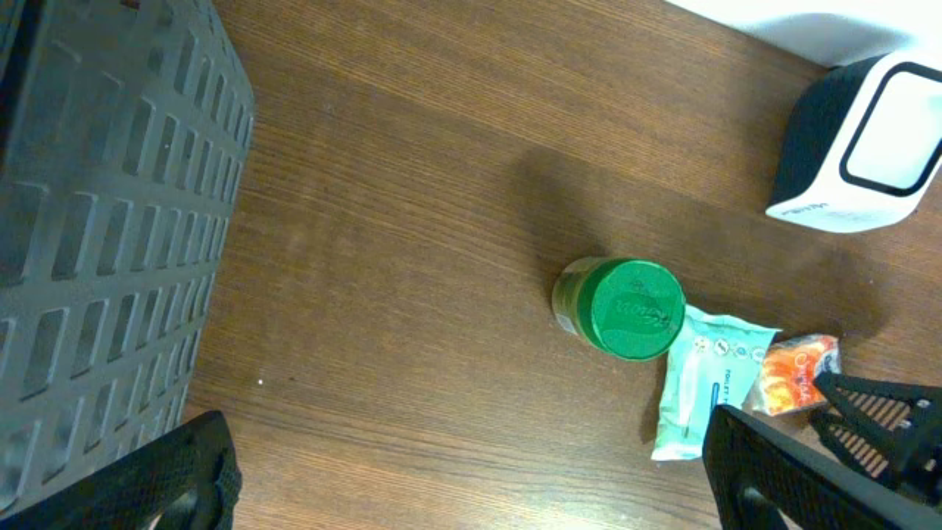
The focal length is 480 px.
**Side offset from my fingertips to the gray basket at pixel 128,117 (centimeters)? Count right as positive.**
-11.8

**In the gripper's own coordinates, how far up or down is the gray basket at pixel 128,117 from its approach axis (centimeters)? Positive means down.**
-4.7

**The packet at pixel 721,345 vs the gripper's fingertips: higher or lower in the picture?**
higher

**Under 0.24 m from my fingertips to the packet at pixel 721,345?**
nope

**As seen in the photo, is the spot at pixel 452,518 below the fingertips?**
yep

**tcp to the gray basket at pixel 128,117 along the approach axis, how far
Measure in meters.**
0.098

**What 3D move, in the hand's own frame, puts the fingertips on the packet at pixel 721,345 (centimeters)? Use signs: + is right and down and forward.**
(19.9, 15.1, 24.3)

